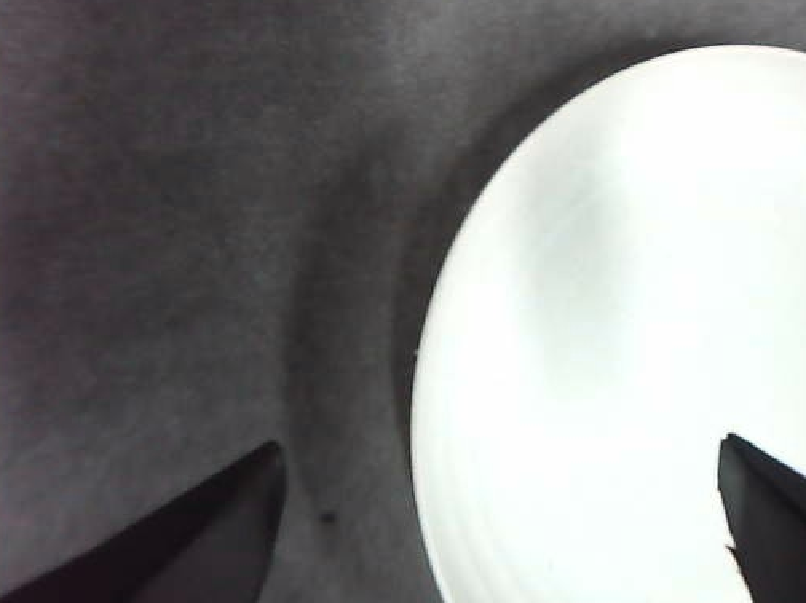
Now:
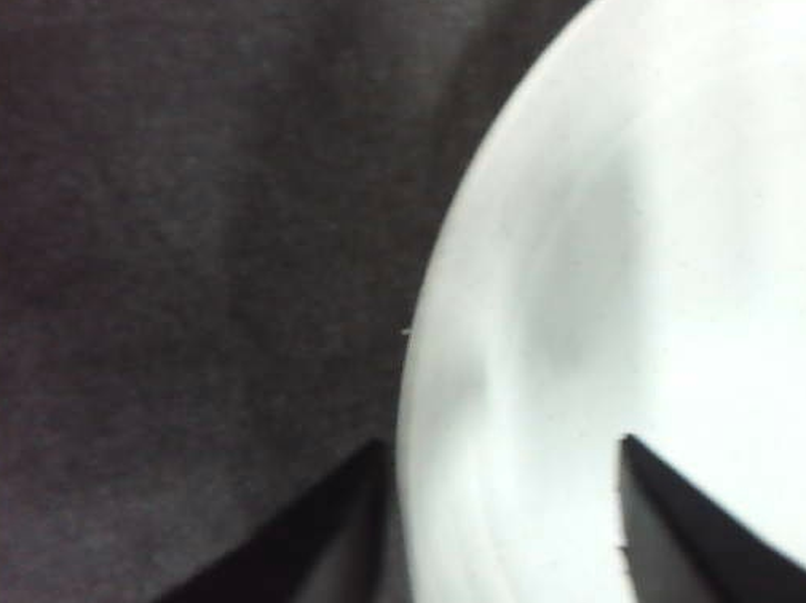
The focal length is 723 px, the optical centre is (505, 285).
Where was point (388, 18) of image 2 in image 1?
[406, 139]
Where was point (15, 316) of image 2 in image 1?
[155, 336]
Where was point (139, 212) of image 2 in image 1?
[240, 267]
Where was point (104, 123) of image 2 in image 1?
[220, 209]
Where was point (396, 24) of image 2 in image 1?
[412, 143]
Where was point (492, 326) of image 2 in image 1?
[476, 341]
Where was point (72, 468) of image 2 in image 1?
[186, 442]
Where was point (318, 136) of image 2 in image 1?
[358, 216]
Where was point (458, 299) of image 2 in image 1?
[453, 320]
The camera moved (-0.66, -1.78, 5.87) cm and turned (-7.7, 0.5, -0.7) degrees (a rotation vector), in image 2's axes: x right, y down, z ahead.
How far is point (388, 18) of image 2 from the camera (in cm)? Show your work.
In image 1: (406, 139)
Lens distortion: small
Corrected for the turn = (406, 139) rotated by (7.7, -0.5, 0.7) degrees = (398, 33)
Disparity in y = 33 - 18 = 15 px
Pixels from centre = 33 - 285 = -252 px
Depth = (focal length · move down - pixels from centre · move ahead) / disparity = (723 · (-1.78) - (-252) · 5.87) / 15 = (-1286.94 - (-1479.24)) / 15 = 192.3 / 15 = 12.8 cm
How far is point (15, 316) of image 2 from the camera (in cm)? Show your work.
In image 1: (155, 336)
Lens distortion: small
Corrected for the turn = (155, 336) rotated by (7.7, -0.5, 0.7) degrees = (147, 234)
Disparity in x = 147 - 15 = 132 px
Pixels from centre = 147 - 505 = -358 px
Depth = (focal length · move right - pixels from centre · move ahead) / disparity = (723 · (-0.66) - (-358) · 5.87) / 132 = (-477.18 - (-2101.46)) / 132 = 1624.28 / 132 = 12.3 cm
